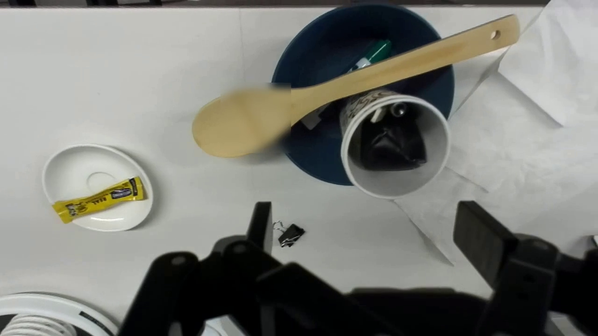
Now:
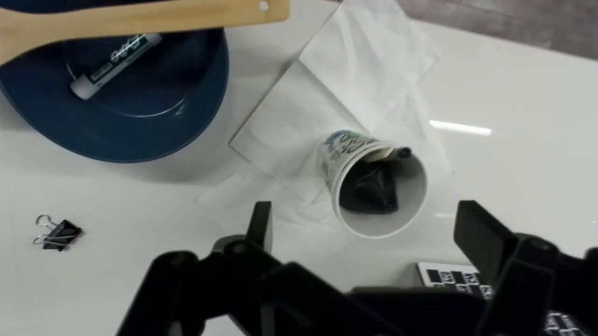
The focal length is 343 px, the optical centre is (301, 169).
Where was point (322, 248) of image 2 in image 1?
hidden
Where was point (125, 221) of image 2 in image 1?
[336, 221]
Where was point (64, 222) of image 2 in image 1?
[293, 225]
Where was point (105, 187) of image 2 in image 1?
[322, 197]
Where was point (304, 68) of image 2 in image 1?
[500, 76]
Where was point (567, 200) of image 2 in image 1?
out of view
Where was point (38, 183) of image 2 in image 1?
[275, 199]
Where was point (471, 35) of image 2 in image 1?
out of view
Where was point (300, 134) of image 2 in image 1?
[489, 135]
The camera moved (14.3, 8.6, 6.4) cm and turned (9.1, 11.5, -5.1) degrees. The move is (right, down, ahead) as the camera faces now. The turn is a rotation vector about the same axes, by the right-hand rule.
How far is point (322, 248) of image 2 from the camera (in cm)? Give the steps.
Same point in image 1: hidden, so can't triangulate
Depth by eye ≈ 45.6 cm
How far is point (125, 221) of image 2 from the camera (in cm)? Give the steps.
Same point in image 1: (336, 221)
Lens distortion: small
With the camera's turn undone = (336, 221) rotated by (-9.1, -11.5, 5.1) degrees = (259, 279)
Disparity in x = 259 - 125 = 134 px
Pixels from centre = 259 - 301 = -42 px
Depth = (focal length · move right - pixels from centre · move ahead) / disparity = (343 · 14.3 - (-42) · 6.4) / 134 = (4904.9 - (-268.8)) / 134 = 5173.7 / 134 = 38.6 cm
